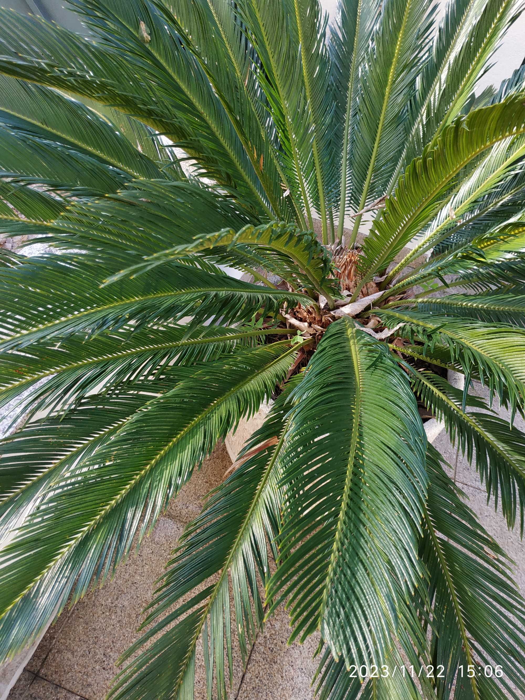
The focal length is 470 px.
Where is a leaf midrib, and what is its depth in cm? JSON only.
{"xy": [349, 467], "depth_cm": 57.0}
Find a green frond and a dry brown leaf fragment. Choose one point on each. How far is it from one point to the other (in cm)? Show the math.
Green frond: pixel (351, 498), depth ≈ 54.6 cm
Dry brown leaf fragment: pixel (251, 455), depth ≈ 87.3 cm
Offset in the image plane ≈ 12.6 cm
Depth offset = 87.3 − 54.6 = 32.7 cm
Total distance = √(offset in the image plane² + depth offset²) = √(12.6² + 32.7²) = 35.0 cm
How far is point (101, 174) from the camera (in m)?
0.79
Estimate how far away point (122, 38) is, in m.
0.77
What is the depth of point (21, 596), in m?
0.58
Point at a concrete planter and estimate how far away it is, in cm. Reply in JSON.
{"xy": [262, 413], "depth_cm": 89.4}
